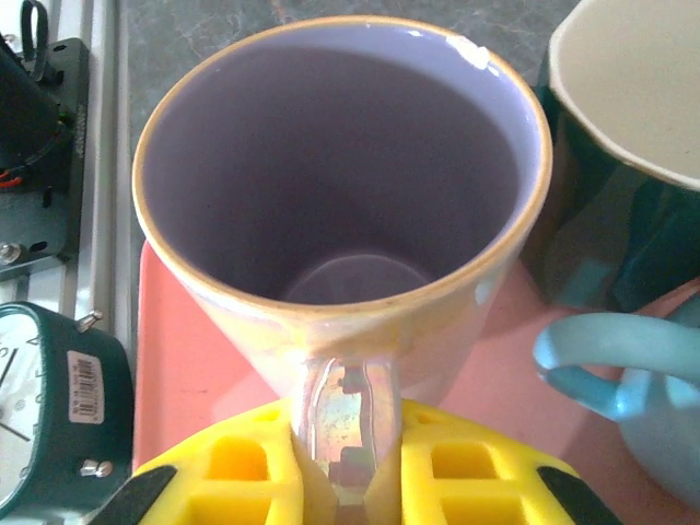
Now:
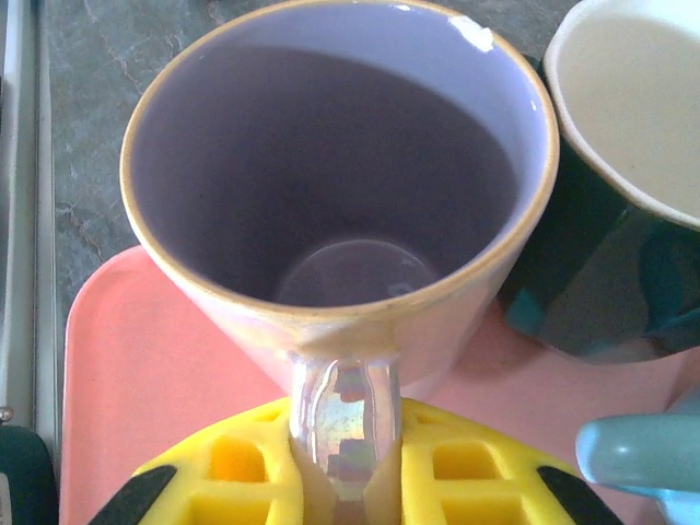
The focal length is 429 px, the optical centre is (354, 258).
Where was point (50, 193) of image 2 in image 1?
[127, 150]
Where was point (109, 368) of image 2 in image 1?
[174, 292]
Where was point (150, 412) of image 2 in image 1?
[204, 329]
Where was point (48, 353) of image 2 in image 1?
[125, 279]
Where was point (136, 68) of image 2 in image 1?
[200, 44]
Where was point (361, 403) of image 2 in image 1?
moved
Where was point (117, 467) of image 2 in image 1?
[178, 367]
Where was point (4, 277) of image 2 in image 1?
[92, 217]
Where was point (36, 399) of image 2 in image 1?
[116, 314]
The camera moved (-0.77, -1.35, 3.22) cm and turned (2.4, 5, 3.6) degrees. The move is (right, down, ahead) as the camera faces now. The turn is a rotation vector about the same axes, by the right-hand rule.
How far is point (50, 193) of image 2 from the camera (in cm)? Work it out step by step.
Match in image 1: (127, 150)
Lens distortion: small
With the camera's turn undone = (127, 150) rotated by (-2.4, -5, -3.6) degrees = (73, 180)
Disparity in x = 73 - 50 = 23 px
Pixels from centre = 73 - 354 = -281 px
Depth = (focal length * move right - pixels from centre * move ahead) / disparity = (429 * (-0.77) - (-281) * 3.22) / 23 = (-330.33 - (-904.82)) / 23 = 574.49 / 23 = 25.0 cm
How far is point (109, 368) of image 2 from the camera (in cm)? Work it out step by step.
Match in image 1: (174, 292)
Lens distortion: small
With the camera's turn undone = (174, 292) rotated by (-2.4, -5, -3.6) degrees = (130, 325)
Disparity in y = 325 - 368 = -43 px
Pixels from centre = 325 - 258 = 67 px
Depth = (focal length * move down - pixels from centre * move ahead) / disparity = (429 * (-1.35) - 67 * 3.22) / (-43) = (-579.15 - 215.74) / (-43) = -794.89 / (-43) = 18.5 cm
